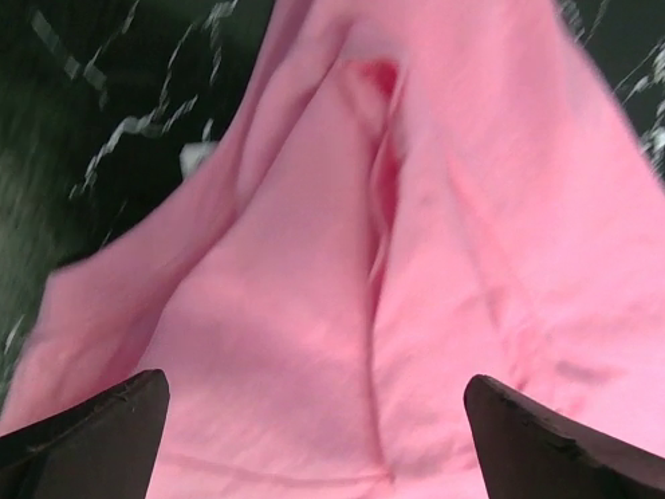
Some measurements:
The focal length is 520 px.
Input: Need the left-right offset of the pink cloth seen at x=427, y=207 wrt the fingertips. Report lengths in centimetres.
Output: Roughly 4.0 centimetres to the right.
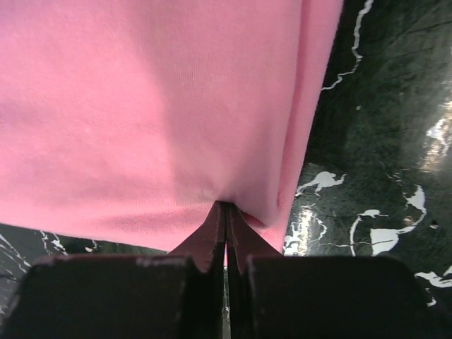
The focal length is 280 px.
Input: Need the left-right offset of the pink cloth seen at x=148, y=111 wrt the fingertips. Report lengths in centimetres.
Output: Roughly 3.4 centimetres to the left.
